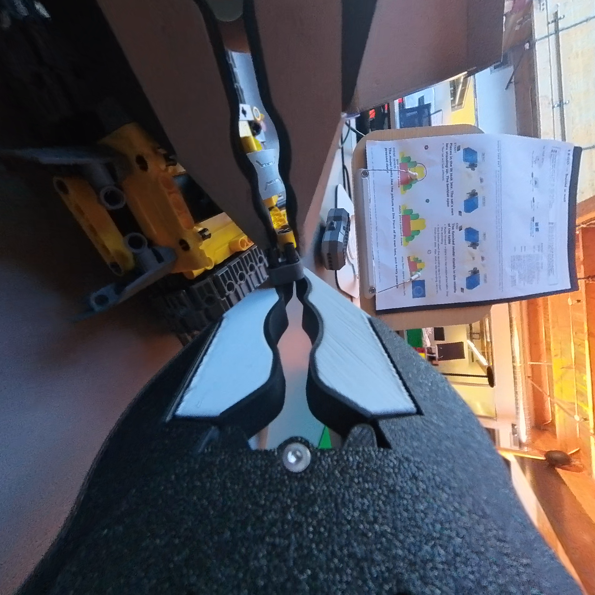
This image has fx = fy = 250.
In the comparison between point 186,290 and point 144,214, the closer to the camera is point 144,214.
The picture puts point 428,252 at a depth of 43.2 cm.
The estimated distance from point 144,214 to point 390,97 is 54.4 cm.
The depth at point 403,319 is 44.2 cm.
The range from the camera to point 333,420 is 7.1 cm.
